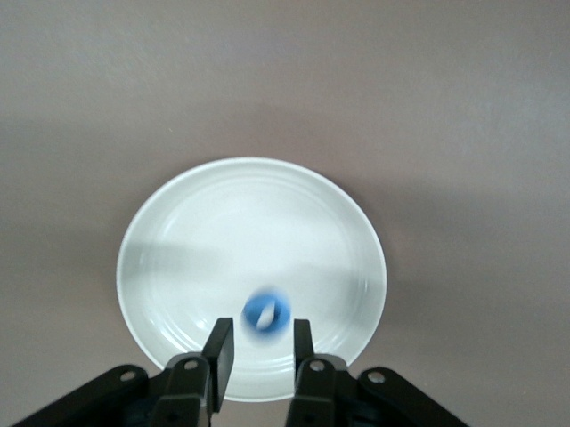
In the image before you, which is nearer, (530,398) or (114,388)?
(114,388)

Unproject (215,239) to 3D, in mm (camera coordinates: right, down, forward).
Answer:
(-55, 19, 265)

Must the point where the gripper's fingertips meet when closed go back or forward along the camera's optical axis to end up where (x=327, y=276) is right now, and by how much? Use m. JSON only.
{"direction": "forward", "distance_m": 0.110}

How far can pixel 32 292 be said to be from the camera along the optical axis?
0.920 feet

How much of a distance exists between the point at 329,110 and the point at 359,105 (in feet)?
0.07

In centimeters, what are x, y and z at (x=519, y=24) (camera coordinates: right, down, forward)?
(16.0, -13.1, 23.5)

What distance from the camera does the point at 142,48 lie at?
9.24 inches

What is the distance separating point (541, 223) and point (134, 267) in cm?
31.9

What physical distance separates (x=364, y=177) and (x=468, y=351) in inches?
7.30

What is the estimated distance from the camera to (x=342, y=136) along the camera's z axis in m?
0.25

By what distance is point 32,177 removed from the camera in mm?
256

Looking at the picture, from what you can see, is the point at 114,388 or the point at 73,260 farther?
the point at 73,260

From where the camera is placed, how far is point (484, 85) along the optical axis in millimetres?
245

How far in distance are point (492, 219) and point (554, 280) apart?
8.1 cm

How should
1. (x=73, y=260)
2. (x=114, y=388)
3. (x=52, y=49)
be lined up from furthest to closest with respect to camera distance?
(x=73, y=260) > (x=52, y=49) > (x=114, y=388)

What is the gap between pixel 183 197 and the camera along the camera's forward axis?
24.7cm

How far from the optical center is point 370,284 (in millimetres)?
263

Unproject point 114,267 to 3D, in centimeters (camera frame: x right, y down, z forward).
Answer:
(-13.9, 4.2, 27.6)

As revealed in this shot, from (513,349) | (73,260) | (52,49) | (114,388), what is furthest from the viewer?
(513,349)

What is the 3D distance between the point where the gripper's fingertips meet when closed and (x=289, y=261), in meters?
0.11

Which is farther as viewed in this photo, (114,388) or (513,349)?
(513,349)

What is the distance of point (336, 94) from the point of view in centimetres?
24.5

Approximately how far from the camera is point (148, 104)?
24.4 cm

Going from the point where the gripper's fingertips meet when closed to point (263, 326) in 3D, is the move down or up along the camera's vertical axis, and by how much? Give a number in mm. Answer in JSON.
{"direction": "down", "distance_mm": 32}

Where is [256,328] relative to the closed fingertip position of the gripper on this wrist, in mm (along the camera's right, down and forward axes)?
(-14, 34, 119)

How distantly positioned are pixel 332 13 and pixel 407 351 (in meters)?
0.28

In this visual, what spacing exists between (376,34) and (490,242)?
7.21 inches
